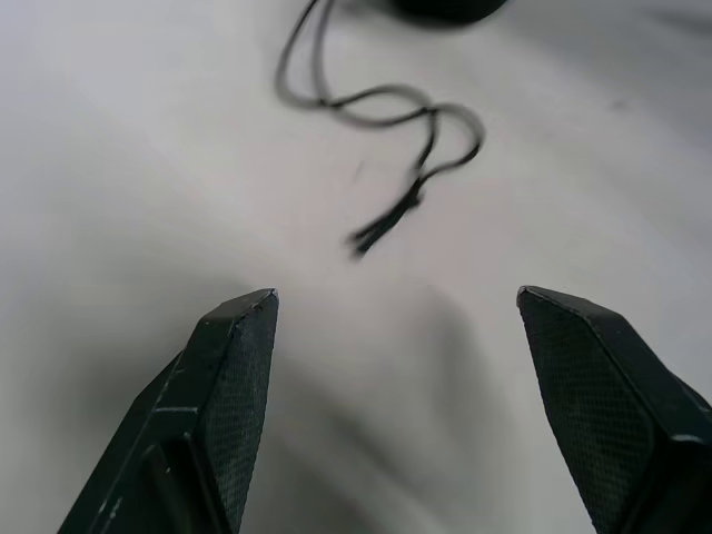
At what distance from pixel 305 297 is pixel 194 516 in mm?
62

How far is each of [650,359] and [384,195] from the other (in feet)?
0.306

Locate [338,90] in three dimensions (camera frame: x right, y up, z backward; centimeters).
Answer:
(-0.8, 6.7, -16.7)

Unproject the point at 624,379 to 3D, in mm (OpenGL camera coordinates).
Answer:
(39, -17, -64)

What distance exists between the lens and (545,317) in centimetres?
9.2

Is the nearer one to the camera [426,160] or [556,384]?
[556,384]

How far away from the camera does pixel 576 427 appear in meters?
0.075

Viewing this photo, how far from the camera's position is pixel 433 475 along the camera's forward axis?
10.0cm

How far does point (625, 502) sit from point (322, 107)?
0.474 ft

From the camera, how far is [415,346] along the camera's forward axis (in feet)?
0.382

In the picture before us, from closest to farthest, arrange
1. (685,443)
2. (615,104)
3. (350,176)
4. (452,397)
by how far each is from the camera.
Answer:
(685,443) < (452,397) < (350,176) < (615,104)

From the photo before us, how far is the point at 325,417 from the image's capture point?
0.333 ft

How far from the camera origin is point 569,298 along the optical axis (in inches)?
3.36

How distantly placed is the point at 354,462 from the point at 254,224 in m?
0.071

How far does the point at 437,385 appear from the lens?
11.1cm

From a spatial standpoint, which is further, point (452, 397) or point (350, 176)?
point (350, 176)

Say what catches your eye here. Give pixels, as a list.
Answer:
- thin black drawstring cord (389, 124)

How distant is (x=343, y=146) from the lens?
15.2 centimetres
